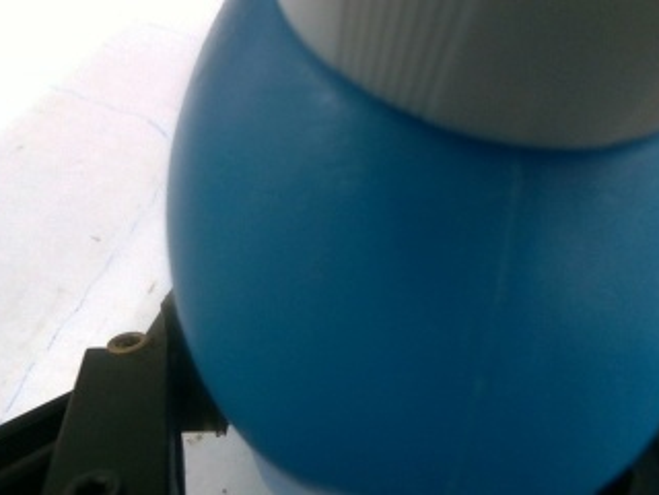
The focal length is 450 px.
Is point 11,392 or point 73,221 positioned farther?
point 73,221

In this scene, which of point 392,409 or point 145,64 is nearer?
point 392,409

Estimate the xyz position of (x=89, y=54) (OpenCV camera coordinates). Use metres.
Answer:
(-0.147, -0.118, 0.266)

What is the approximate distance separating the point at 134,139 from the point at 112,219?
0.051 meters

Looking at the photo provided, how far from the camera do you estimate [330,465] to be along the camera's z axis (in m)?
0.063

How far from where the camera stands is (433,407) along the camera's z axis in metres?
0.058

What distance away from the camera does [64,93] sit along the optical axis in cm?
25.0

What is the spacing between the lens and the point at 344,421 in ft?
0.200

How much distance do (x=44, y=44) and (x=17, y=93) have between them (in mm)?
42

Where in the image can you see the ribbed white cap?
(511, 62)

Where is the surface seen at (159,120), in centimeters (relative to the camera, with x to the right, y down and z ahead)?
(-9.6, -7.1, 24.7)

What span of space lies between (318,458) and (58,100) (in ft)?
0.870

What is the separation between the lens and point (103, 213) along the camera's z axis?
8.55 inches

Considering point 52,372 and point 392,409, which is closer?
point 392,409

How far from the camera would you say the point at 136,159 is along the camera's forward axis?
23.4 cm

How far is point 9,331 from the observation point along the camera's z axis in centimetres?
18.6

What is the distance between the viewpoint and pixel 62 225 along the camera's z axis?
0.212 meters

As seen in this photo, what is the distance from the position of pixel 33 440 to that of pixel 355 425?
5.4 centimetres
